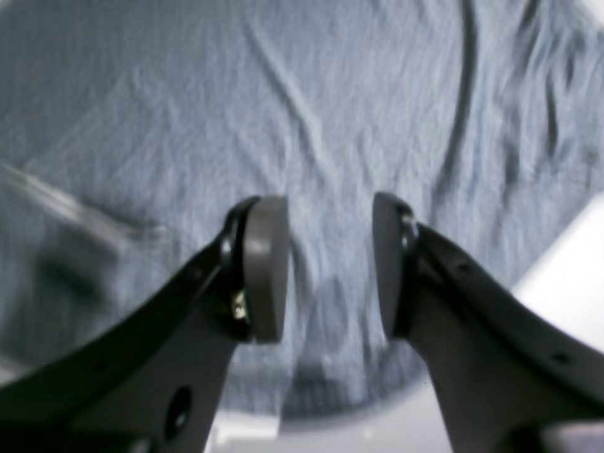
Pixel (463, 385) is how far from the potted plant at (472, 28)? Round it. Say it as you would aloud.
No potted plant in view

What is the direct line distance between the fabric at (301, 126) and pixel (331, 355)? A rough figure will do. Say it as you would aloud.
One hundred ninety-one millimetres

